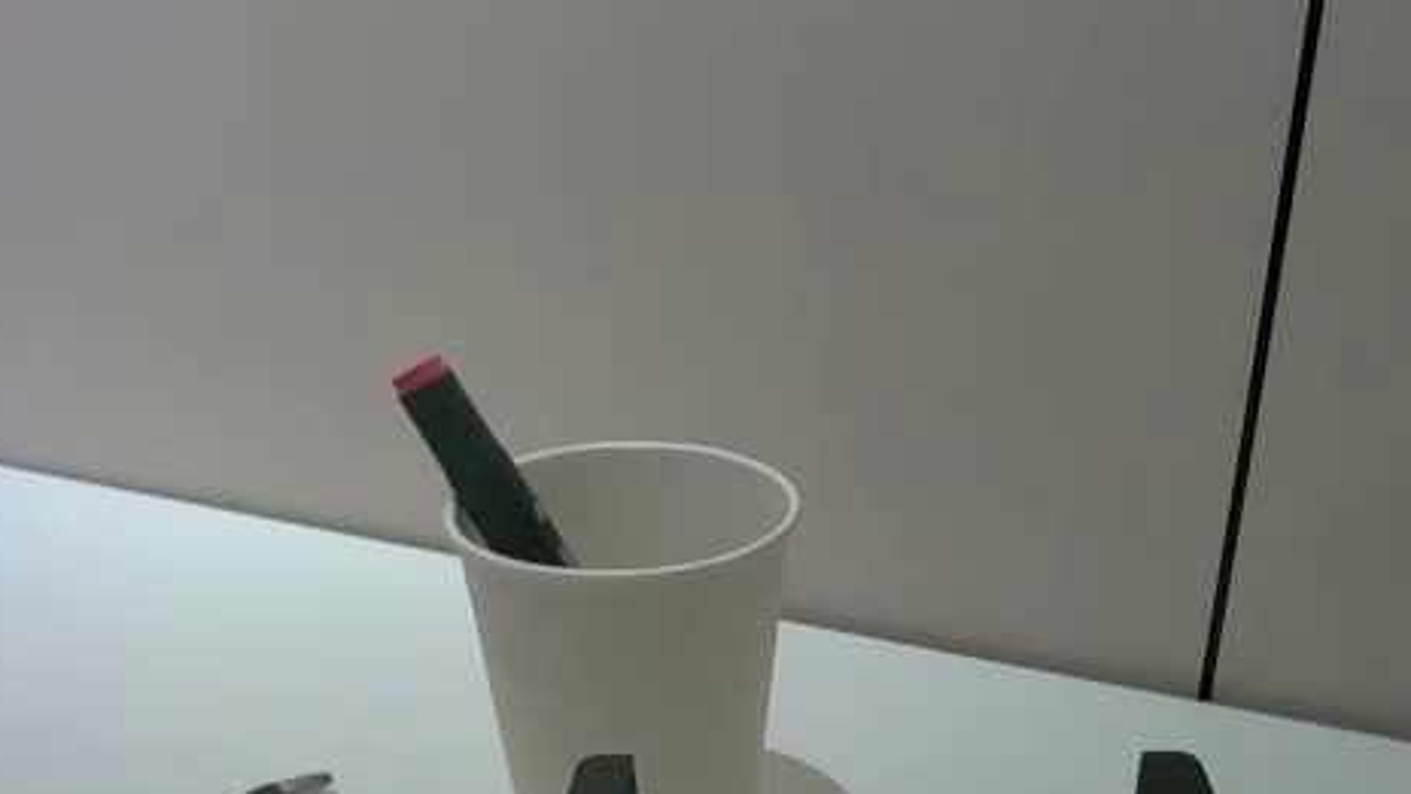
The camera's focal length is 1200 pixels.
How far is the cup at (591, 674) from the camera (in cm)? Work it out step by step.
Real size ≈ 7.2 cm
Opposite edges: (484, 660), (767, 699)
Apparent size = √((767 − 484)² + (699 − 660)²) = 286 px
Depth = focal length × real size / apparent size = 1200 × 7.2 / 286 = 30.2 cm
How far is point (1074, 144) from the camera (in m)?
0.39
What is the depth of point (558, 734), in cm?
29.0
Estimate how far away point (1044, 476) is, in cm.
43.6
